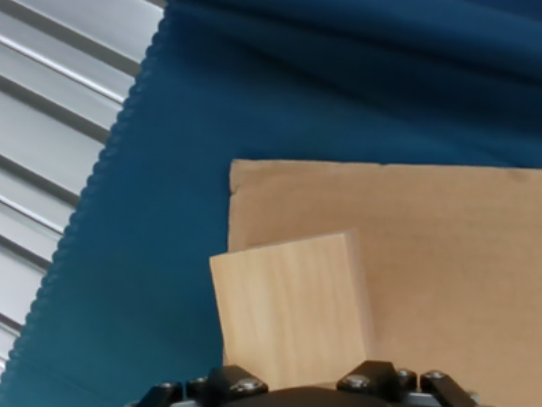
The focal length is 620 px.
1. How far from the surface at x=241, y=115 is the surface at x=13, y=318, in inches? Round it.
7
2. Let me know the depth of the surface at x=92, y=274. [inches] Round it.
13
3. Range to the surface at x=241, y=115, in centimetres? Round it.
33
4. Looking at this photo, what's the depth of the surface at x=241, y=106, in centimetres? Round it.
33
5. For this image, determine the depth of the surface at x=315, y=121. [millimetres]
319
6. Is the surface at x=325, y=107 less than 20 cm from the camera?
no
